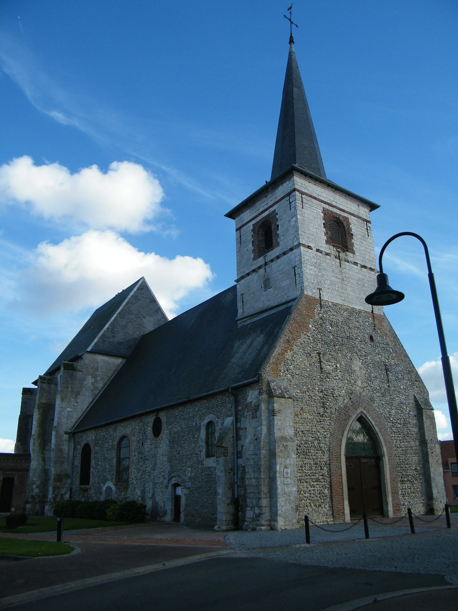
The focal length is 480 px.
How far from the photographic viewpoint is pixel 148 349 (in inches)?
1056

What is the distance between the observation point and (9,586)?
7.40 metres

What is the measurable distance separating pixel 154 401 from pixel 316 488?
7.75 meters

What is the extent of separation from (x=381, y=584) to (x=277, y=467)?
7140mm

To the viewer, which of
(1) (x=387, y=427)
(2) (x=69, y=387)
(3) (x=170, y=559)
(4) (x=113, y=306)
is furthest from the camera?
(4) (x=113, y=306)

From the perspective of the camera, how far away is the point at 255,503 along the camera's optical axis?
13734 mm

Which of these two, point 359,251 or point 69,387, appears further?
point 69,387

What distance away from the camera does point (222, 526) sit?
1423cm

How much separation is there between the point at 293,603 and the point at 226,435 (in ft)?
30.0

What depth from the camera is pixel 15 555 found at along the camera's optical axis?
32.6 ft

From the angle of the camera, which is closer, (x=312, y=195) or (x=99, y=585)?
(x=99, y=585)

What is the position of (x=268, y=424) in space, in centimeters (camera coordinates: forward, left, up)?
(1434, -120, -357)

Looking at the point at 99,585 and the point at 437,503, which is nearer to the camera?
the point at 99,585

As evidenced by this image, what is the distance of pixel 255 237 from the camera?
827 inches

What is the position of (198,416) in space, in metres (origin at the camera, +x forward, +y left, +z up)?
(17.03, 1.09, -3.97)

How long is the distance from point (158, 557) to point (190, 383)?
9.02 meters

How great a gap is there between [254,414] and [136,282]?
1951 cm

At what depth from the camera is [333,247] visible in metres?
19.6

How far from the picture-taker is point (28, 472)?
28109 millimetres

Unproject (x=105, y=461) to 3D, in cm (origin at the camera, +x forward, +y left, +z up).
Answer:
(2200, 567, -717)

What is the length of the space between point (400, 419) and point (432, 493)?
2.83 m

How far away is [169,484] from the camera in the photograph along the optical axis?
17766 mm

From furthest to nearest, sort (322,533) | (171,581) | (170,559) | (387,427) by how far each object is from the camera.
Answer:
1. (387,427)
2. (322,533)
3. (170,559)
4. (171,581)
